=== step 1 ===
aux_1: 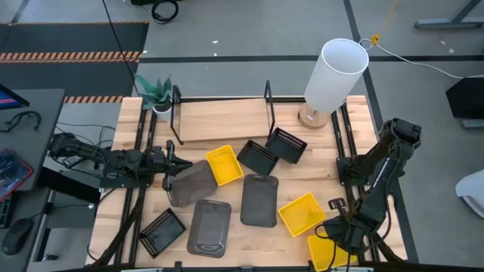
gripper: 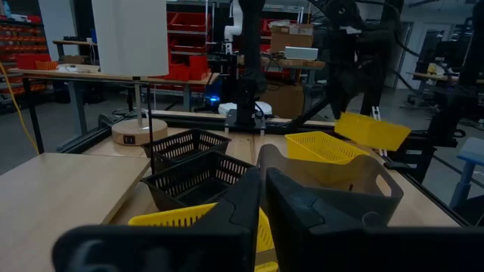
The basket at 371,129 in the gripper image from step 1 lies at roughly 53 cm from the camera.
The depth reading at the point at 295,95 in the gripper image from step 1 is 252 cm.
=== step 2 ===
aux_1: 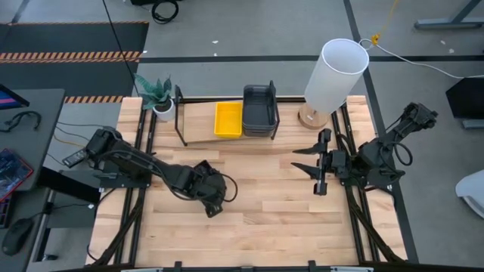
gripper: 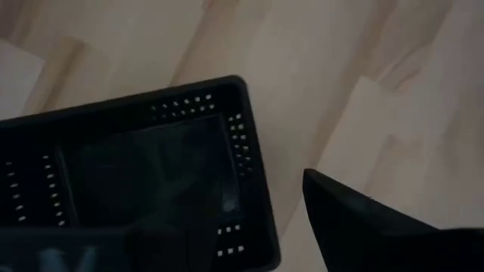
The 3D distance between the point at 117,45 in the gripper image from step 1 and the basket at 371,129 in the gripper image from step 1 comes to 60 cm.
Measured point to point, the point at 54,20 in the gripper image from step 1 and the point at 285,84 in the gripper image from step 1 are 399 cm apart.
